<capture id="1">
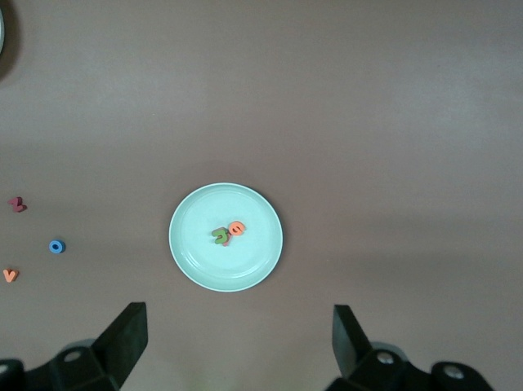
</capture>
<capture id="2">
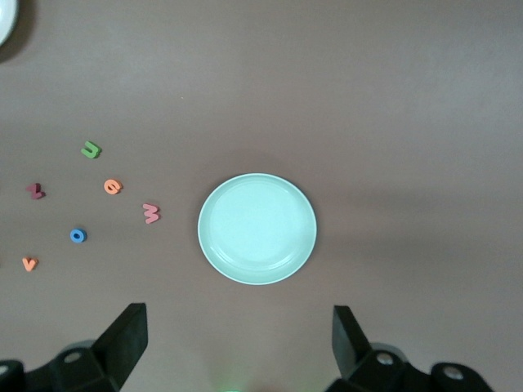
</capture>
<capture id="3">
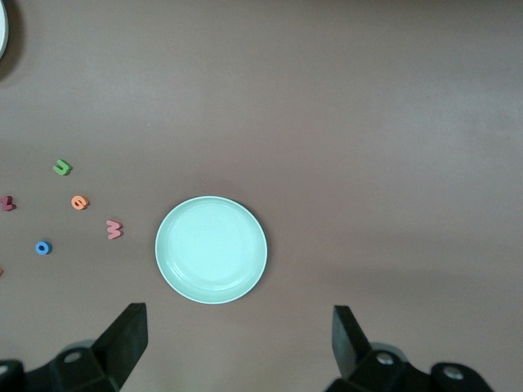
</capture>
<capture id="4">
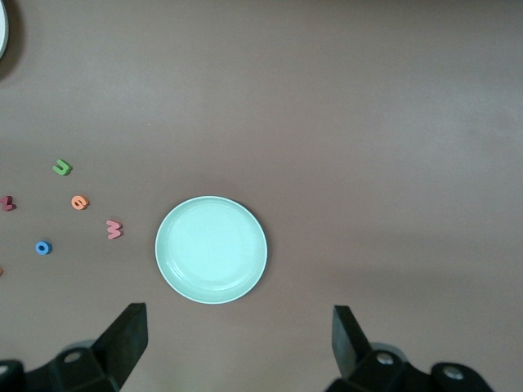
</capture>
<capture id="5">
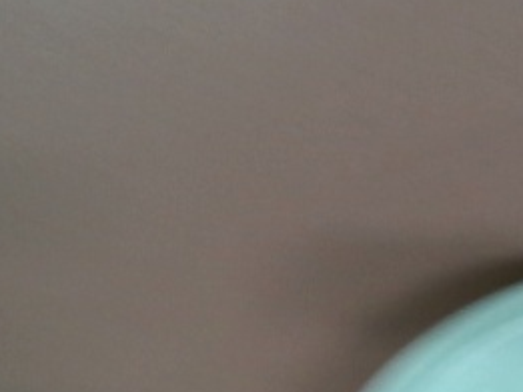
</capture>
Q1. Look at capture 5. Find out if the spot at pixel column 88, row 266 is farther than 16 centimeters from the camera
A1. Yes

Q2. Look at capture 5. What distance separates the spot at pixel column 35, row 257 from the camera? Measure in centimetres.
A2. About 24.9 centimeters

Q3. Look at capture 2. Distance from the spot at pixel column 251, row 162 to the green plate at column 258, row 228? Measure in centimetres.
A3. About 11.7 centimeters

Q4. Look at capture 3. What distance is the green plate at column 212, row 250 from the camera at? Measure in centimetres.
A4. About 58.0 centimeters

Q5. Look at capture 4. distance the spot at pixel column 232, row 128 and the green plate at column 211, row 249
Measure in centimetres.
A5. About 22.2 centimeters

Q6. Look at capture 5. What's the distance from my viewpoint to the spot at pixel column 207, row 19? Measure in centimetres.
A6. About 23.1 centimeters

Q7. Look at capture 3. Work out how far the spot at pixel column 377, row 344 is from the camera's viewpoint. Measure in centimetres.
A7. About 59.7 centimeters

